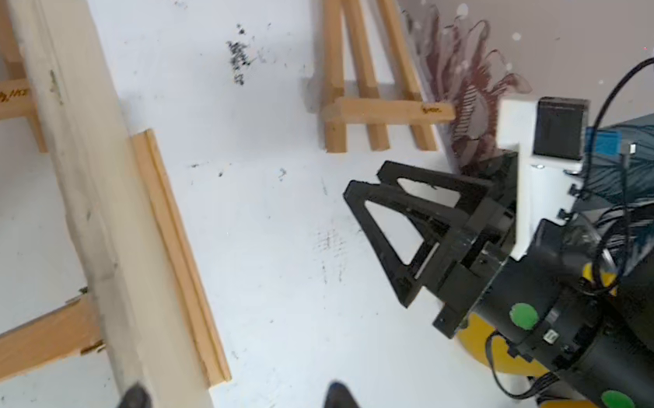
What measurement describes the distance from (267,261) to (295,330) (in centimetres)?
6.6

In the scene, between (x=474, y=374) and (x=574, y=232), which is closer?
(x=574, y=232)

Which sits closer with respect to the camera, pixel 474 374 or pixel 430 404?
pixel 430 404

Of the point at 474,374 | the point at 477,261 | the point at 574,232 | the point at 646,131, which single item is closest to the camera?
the point at 477,261

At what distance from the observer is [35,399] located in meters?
0.375

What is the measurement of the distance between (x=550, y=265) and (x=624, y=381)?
6.3 centimetres

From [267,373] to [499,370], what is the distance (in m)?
0.300

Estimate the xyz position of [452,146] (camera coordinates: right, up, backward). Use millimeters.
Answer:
(177, 85, -812)

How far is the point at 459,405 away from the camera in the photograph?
65.7 centimetres

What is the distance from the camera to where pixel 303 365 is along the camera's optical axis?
1.745 ft

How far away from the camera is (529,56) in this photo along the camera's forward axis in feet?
2.243

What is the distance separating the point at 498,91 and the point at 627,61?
0.509 feet

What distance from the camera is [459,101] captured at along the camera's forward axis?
780mm

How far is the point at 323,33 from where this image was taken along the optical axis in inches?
23.98

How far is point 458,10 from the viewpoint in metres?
0.740

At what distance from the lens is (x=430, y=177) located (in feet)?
1.370

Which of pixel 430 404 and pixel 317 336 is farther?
pixel 430 404

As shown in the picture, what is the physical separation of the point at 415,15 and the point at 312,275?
43.5 centimetres

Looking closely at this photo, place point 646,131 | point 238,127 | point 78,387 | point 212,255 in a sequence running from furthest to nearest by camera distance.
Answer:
point 646,131, point 238,127, point 212,255, point 78,387

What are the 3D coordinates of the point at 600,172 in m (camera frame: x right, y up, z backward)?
(0.298, 0.040, -0.654)

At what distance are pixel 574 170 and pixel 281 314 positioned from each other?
290mm

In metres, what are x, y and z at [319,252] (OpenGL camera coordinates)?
(-0.013, -0.044, -0.568)

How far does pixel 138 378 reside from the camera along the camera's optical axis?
123mm
